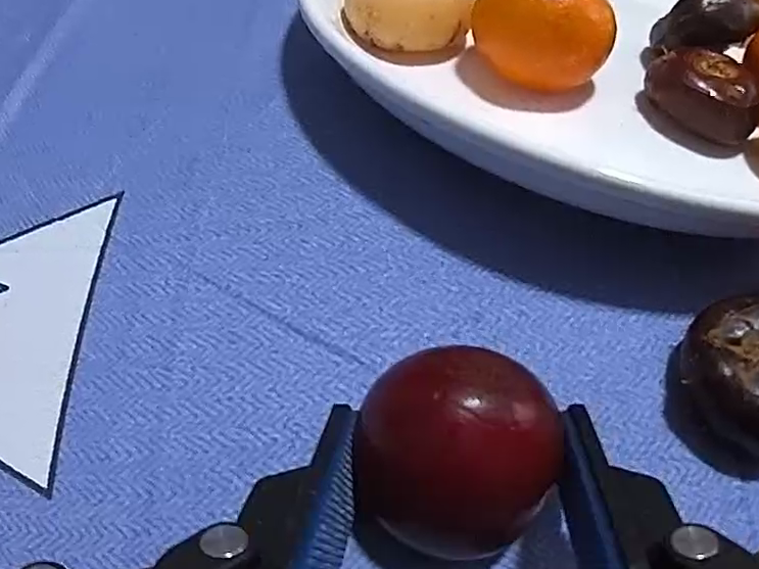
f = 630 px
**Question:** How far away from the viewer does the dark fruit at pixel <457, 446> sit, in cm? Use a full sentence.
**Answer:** Along the camera's viewing axis, the dark fruit at pixel <457, 446> is 9.7 cm out.

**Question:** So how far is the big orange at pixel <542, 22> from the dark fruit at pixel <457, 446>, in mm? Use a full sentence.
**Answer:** The distance of the big orange at pixel <542, 22> from the dark fruit at pixel <457, 446> is about 137 mm.

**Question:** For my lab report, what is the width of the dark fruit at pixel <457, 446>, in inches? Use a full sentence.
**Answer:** The width across the dark fruit at pixel <457, 446> works out to 1.4 in.

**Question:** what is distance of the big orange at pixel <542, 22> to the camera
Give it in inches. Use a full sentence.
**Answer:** The camera is separated from the big orange at pixel <542, 22> by 7.2 in.

